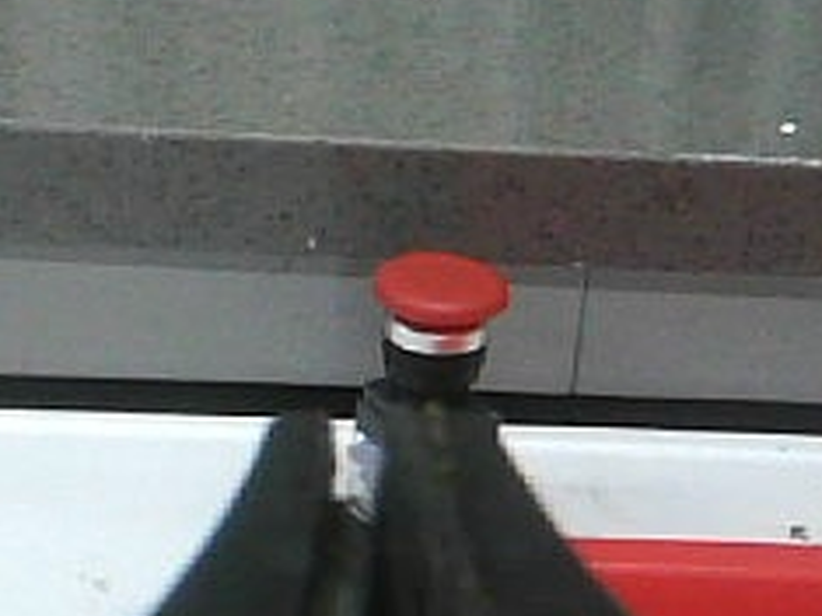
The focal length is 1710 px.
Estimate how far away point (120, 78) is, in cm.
56.2
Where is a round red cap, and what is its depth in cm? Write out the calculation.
Pixel: (435, 292)
Edges: (376, 292), (508, 292)
Size in pixels = 508 − 376 = 132 px
Real size ≈ 3.7 cm
Distance from the camera = focal length × real size ÷ size in pixels = 1710 × 3.7 ÷ 132 = 47.9 cm
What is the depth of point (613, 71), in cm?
60.0
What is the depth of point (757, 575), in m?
0.428
